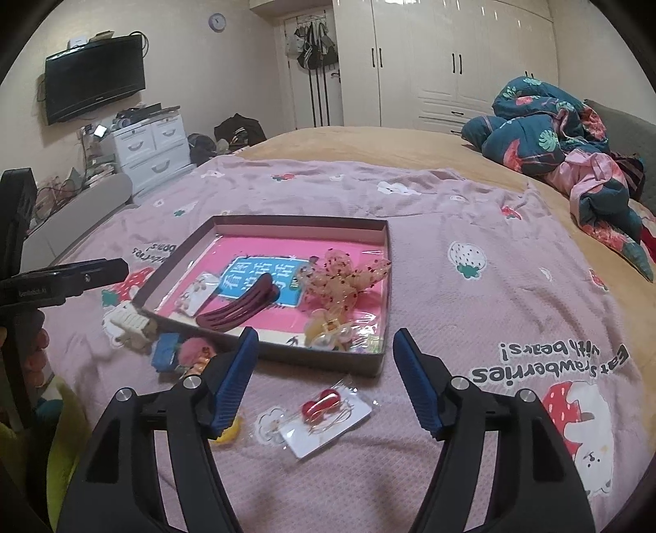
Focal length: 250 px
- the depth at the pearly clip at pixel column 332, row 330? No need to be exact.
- Roughly 23 centimetres from the viewpoint.
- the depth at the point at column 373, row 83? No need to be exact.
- Roughly 200 centimetres from the viewpoint.
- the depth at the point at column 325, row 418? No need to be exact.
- Roughly 17 centimetres from the viewpoint.
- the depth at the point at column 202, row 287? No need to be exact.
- Roughly 30 centimetres from the viewpoint.
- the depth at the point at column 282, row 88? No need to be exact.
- Roughly 276 centimetres from the viewpoint.
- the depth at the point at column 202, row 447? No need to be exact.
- Roughly 5 centimetres from the viewpoint.
